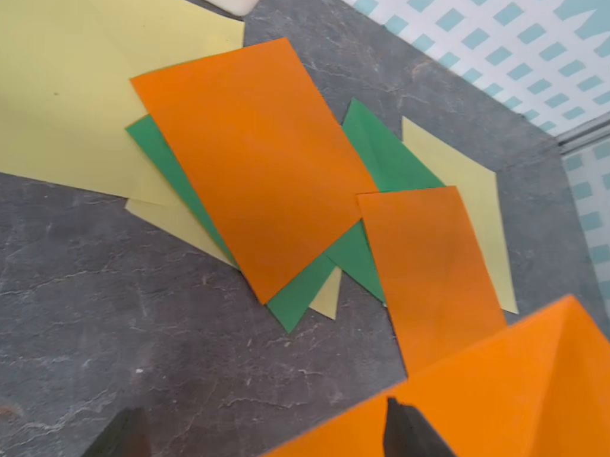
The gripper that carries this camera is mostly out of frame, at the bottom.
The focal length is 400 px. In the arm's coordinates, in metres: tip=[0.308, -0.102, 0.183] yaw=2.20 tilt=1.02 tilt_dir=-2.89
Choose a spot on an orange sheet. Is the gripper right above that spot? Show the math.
Orange sheet: pixel (273, 166)
Spot straight below the gripper: (105, 422)
Offset right in the picture: about 0.111 m
Offset up in the picture: about 0.189 m
Picture right, in the arm's axes = (cos(yaw), sin(yaw)) = (cos(2.20), sin(2.20)) = (-0.589, 0.808)
Picture up, in the arm's axes = (-sin(yaw), cos(yaw)) = (-0.808, -0.589)
Move = offset right * picture right + offset up * picture up = 0.111 * (-0.589, 0.808) + 0.189 * (-0.808, -0.589) = (-0.218, -0.022) m
Target = tip + move = (0.308, -0.102) + (-0.218, -0.022) = (0.090, -0.124) m
Distance to move = sqrt((-0.218)^2 + (-0.022)^2) = 0.219 m
Lined up (within 0.02 m)? 0.219 >= 0.02, so no
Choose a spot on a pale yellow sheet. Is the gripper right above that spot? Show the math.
Pale yellow sheet: pixel (82, 28)
Spot straight below the gripper: (105, 422)
Offset right in the picture: about -0.059 m
Offset up in the picture: about 0.248 m
Picture right, in the arm's axes = (cos(yaw), sin(yaw)) = (cos(2.20), sin(2.20)) = (-0.589, 0.808)
Picture up, in the arm's axes = (-sin(yaw), cos(yaw)) = (-0.808, -0.589)
Move = offset right * picture right + offset up * picture up = -0.059 * (-0.589, 0.808) + 0.248 * (-0.808, -0.589) = (-0.166, -0.194) m
Target = tip + move = (0.308, -0.102) + (-0.166, -0.194) = (0.142, -0.296) m
Distance to move = sqrt((-0.166)^2 + (-0.194)^2) = 0.255 m
Lined up (within 0.02 m)? 0.255 >= 0.02, so no
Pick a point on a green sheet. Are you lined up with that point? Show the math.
Green sheet: pixel (395, 169)
Spot straight below the gripper: (105, 422)
Offset right in the picture: about 0.275 m
Offset up in the picture: about 0.237 m
Picture right, in the arm's axes = (cos(yaw), sin(yaw)) = (cos(2.20), sin(2.20)) = (-0.589, 0.808)
Picture up, in the arm's axes = (-sin(yaw), cos(yaw)) = (-0.808, -0.589)
Move = offset right * picture right + offset up * picture up = 0.275 * (-0.589, 0.808) + 0.237 * (-0.808, -0.589) = (-0.353, 0.083) m
Target = tip + move = (0.308, -0.102) + (-0.353, 0.083) = (-0.045, -0.019) m
Distance to move = sqrt((-0.353)^2 + 0.083^2) = 0.363 m
Lined up (within 0.02 m)? 0.363 >= 0.02, so no
